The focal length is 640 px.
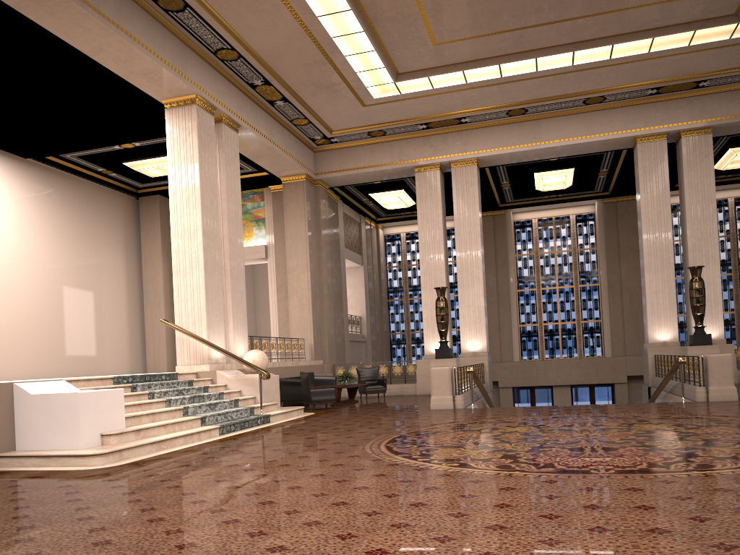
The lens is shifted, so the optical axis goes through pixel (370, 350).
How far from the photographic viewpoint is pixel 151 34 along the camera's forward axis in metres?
10.9

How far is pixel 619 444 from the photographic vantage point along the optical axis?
6.67m

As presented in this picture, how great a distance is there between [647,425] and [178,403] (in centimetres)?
688

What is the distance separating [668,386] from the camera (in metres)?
13.6

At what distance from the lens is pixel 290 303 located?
18.1 metres

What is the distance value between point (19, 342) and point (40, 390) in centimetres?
846

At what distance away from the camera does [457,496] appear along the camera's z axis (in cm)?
458

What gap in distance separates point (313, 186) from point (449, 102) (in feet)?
15.5

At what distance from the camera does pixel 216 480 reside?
225 inches

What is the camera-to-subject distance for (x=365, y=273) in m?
23.4

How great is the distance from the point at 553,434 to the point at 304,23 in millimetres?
8864

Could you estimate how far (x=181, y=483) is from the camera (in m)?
5.69

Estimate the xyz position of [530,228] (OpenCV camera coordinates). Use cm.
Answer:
(608, -461, 2409)

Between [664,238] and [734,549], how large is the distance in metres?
14.7

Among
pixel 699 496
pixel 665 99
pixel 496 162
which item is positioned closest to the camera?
pixel 699 496

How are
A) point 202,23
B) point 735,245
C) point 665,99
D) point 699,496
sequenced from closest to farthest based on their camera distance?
point 699,496
point 202,23
point 665,99
point 735,245

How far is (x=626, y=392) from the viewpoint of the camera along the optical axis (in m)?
22.3

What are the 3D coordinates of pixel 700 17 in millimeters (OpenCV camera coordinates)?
(6532, -6577, 12579)

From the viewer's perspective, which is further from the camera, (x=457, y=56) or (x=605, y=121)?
(x=605, y=121)

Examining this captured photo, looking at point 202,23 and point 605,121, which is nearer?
point 202,23

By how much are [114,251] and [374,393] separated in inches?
345

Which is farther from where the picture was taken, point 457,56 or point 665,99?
point 665,99

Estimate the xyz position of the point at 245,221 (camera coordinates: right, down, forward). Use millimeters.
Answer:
(-3781, -3915, 19310)
